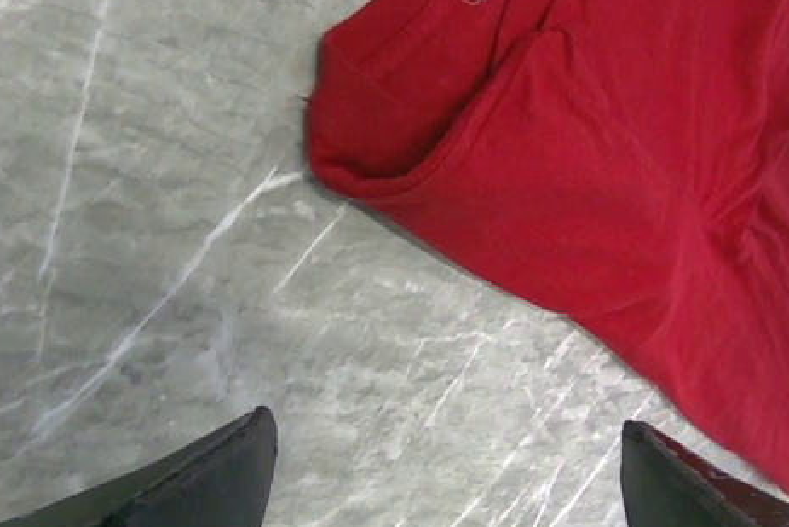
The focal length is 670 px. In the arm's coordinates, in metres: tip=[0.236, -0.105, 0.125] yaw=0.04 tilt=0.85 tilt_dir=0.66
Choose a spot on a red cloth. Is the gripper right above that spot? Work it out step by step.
Red cloth: at (609, 135)
Going straight down, the gripper lands at: (227, 299)
Offset right in the picture ≈ 0.164 m
Offset up in the picture ≈ 0.044 m
Picture right, in the arm's axes = (cos(yaw), sin(yaw)) = (cos(0.04), sin(0.04)) = (0.999, 0.040)
Picture up, in the arm's axes = (-sin(yaw), cos(yaw)) = (-0.040, 0.999)
Move = offset right · picture right + offset up · picture up = 0.164 · (0.999, 0.040) + 0.044 · (-0.040, 0.999) = (0.162, 0.051) m
Target = tip + move = (0.236, -0.105) + (0.162, 0.051) = (0.398, -0.054) m
Length of the move = √(0.162² + 0.051²) = 0.170 m
Lined up (within 0.02 m)? 0.170 ≥ 0.02, so no
